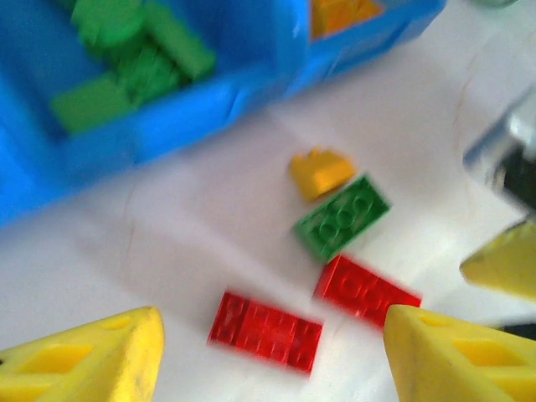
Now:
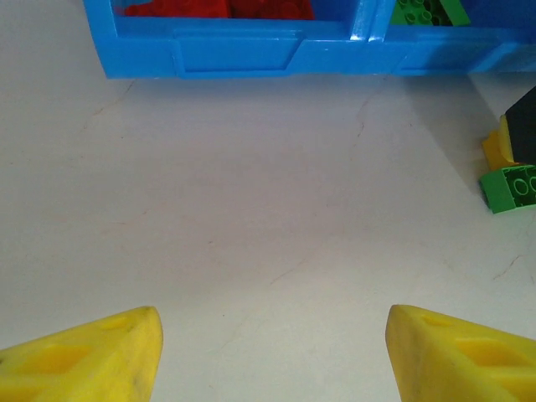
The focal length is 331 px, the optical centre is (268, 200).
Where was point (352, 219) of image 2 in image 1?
hidden
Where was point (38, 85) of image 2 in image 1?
out of view
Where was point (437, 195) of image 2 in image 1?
[247, 273]
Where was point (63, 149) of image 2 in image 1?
out of view
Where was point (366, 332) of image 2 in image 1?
out of view
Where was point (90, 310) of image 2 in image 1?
out of view
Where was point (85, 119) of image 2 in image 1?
out of view
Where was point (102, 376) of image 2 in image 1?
on the gripper
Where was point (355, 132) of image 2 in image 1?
[126, 246]
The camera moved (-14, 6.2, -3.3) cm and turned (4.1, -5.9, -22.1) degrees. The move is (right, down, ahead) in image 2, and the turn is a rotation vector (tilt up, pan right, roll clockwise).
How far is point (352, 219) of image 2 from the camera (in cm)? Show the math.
Match in image 1: hidden, so can't triangulate
Depth ≈ 22.5 cm
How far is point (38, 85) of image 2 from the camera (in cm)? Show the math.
Match in image 1: out of view, so can't triangulate
Depth ≈ 19.9 cm
